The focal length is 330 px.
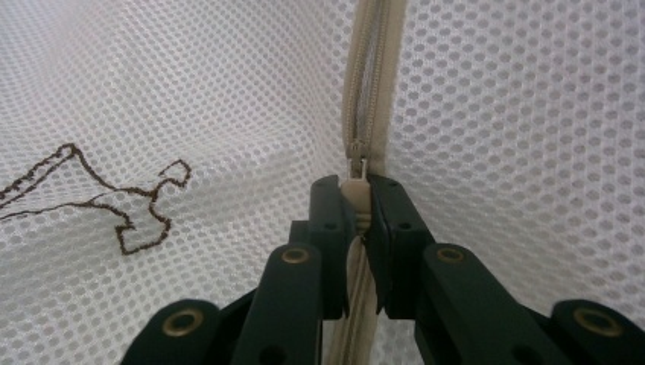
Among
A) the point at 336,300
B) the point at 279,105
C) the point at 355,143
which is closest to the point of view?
the point at 336,300

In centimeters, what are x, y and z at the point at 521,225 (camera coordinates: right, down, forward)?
(5.7, 1.3, 9.5)

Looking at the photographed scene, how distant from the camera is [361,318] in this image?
9.1 centimetres

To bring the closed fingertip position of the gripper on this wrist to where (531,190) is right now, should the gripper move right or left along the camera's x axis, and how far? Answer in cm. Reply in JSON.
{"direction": "right", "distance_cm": 5.1}

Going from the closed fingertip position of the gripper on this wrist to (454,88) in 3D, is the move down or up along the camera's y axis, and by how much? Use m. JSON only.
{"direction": "up", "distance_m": 0.036}

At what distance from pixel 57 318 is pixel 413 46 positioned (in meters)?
0.14

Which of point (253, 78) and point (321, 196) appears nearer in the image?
point (321, 196)

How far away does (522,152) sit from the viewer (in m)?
0.10

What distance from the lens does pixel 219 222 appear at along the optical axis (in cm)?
12.3

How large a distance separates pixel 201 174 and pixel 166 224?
22 mm

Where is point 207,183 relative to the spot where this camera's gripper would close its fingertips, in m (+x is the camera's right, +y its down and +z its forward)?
(-0.055, -0.007, 0.016)

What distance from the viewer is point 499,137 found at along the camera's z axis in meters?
0.10

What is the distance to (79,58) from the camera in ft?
0.54

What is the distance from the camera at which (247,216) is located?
0.410ft

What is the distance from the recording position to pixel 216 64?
16.0 centimetres

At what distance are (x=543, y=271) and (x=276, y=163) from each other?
3.79 inches

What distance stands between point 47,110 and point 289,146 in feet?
0.38

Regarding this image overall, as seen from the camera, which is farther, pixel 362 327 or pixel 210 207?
pixel 210 207

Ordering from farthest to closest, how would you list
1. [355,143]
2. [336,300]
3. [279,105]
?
[279,105], [355,143], [336,300]

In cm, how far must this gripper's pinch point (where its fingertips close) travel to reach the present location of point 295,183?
2.2

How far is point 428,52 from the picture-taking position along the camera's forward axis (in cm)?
10.0

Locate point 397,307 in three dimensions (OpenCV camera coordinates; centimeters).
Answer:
(1.7, 2.9, 7.5)

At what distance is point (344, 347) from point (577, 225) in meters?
0.09

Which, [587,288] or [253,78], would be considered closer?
[587,288]

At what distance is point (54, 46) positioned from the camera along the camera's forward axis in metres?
0.17

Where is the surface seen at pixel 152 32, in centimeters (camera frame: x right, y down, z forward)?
(-8.8, -7.8, 16.9)

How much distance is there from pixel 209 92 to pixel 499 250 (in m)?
0.14
